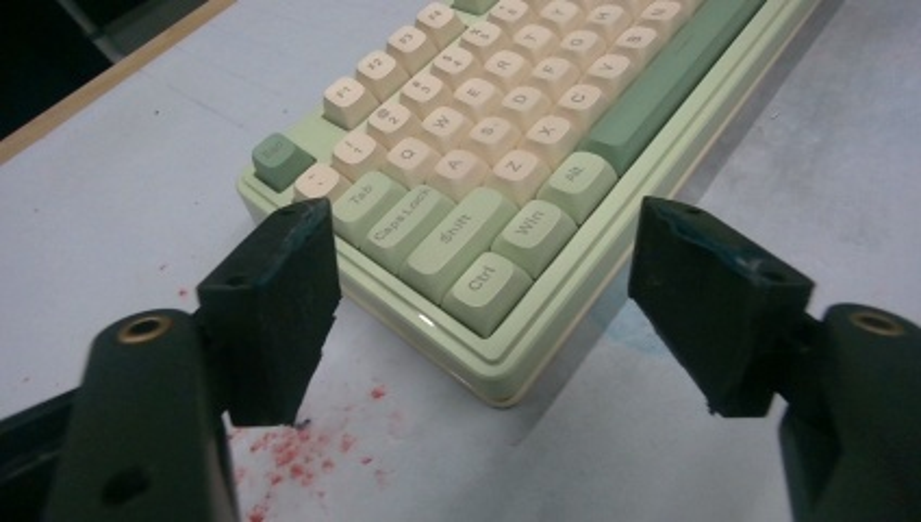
The real-world distance between the wide green key seen at x=631, y=122 and the keyboard seen at x=528, y=114 is approximately 35 mm.
The Ctrl key seen at x=489, y=288 is roughly 22 mm across.
The image puts the Ctrl key seen at x=489, y=288 at a depth of 134 mm.
The estimated depth of the keyboard from the camera is 170 mm.
